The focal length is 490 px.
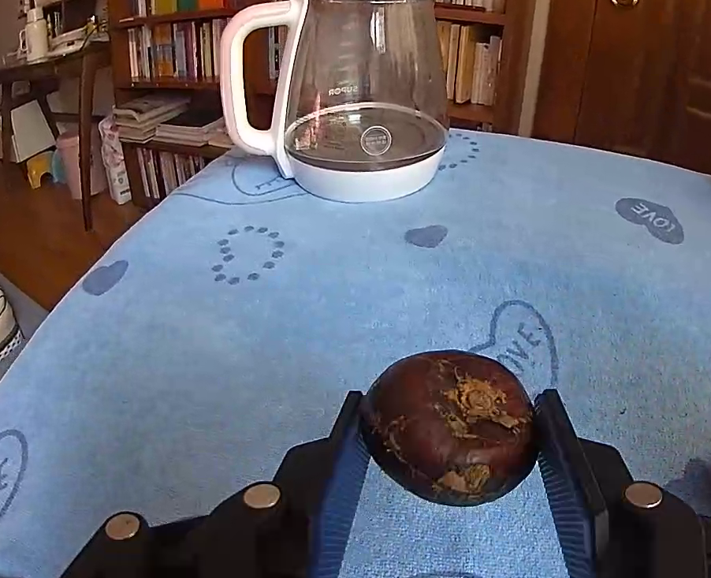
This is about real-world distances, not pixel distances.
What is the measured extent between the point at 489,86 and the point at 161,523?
3.954ft

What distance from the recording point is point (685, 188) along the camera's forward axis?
1.380 ft

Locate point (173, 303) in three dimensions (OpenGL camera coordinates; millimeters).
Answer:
(-116, -9, -292)

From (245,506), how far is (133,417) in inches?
6.97

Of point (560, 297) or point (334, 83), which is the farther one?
point (334, 83)

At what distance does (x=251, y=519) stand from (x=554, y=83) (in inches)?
55.58

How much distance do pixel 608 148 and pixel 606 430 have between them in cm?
127.0

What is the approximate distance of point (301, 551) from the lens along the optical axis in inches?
2.87

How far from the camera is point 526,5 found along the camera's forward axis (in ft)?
3.448

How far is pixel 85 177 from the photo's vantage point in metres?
1.837

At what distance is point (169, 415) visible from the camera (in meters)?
0.229

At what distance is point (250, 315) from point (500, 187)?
0.251 m

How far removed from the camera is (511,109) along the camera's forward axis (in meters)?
1.204

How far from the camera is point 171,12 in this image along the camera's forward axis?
153.2 centimetres

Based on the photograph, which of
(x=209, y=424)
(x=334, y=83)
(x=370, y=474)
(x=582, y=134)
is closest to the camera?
(x=370, y=474)

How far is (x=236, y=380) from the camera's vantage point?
0.249m

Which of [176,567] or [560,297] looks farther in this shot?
[560,297]

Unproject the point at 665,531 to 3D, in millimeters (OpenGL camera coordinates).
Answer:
(48, -40, -59)

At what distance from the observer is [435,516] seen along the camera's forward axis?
18.8 cm

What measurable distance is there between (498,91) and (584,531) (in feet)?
4.019

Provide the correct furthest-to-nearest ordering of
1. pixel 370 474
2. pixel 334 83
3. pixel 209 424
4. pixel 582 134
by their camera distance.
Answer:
pixel 582 134, pixel 334 83, pixel 209 424, pixel 370 474

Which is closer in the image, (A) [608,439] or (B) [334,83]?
(A) [608,439]

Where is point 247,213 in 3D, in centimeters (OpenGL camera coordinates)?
(-8.7, 5.8, -37.5)
